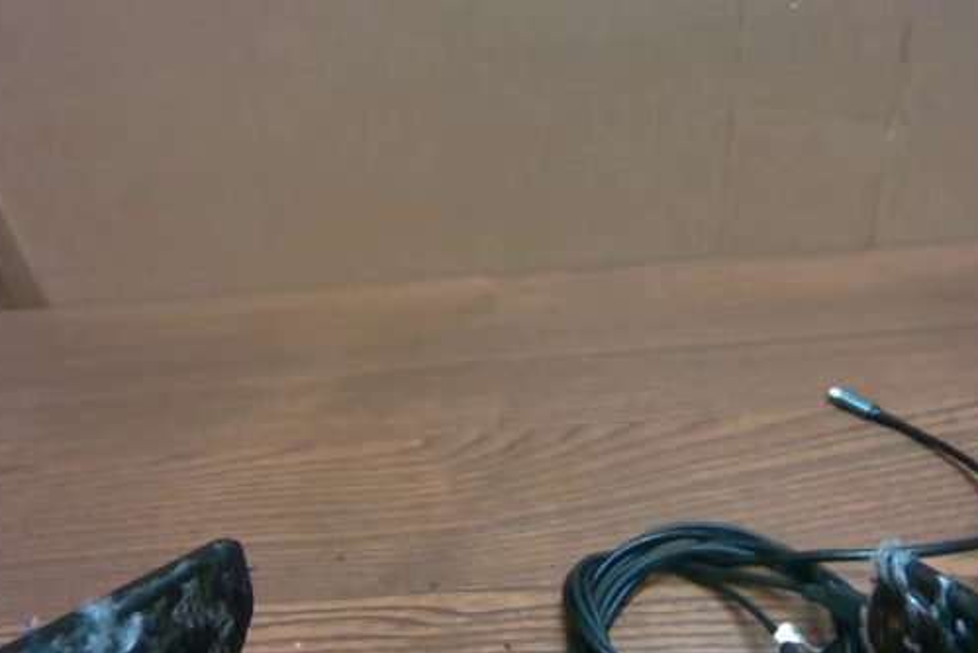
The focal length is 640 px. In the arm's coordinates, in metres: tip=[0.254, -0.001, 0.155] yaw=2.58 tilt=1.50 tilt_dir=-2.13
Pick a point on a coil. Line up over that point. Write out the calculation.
Coil: at (726, 618)
Spot straight below the gripper: below the picture
Error right in the picture ≈ 0.060 m
Error up in the picture ≈ 0.116 m
Picture right, in the arm's axes = (cos(yaw), sin(yaw)) = (cos(2.58), sin(2.58)) = (-0.846, 0.533)
Picture up, in the arm's axes = (-sin(yaw), cos(yaw)) = (-0.533, -0.846)
Move = error right × picture right + error up × picture up = 0.060 × (-0.846, 0.533) + 0.116 × (-0.533, -0.846) = (-0.113, -0.066) m
New position = tip + move = (0.254, -0.001) + (-0.113, -0.066) = (0.141, -0.067) m
Distance to move = √((-0.113)² + (-0.066)²) = 0.131 m
Lined up before the move (within 0.02 m)? 0.131 ≥ 0.02, so no
